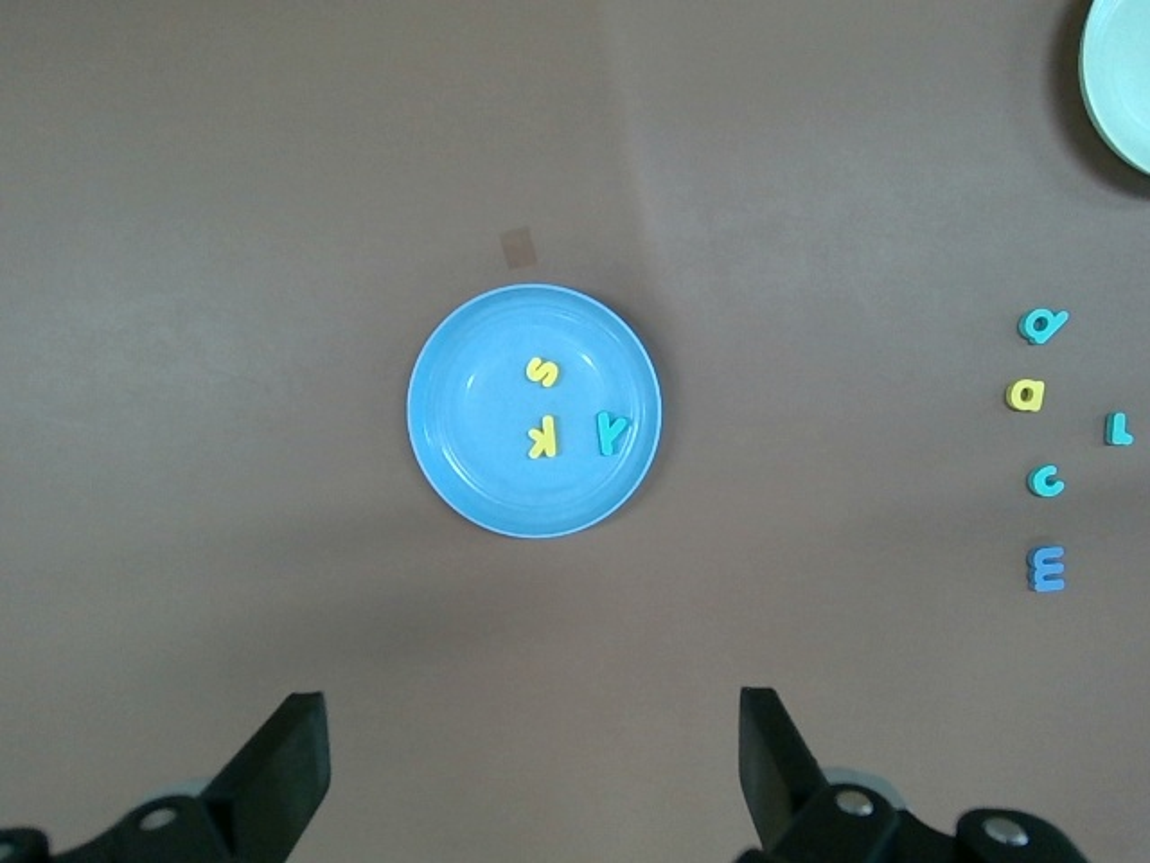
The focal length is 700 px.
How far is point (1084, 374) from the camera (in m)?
0.547
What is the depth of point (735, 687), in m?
0.585
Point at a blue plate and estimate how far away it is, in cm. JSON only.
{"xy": [532, 396], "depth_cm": 55.8}
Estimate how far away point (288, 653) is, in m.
0.594
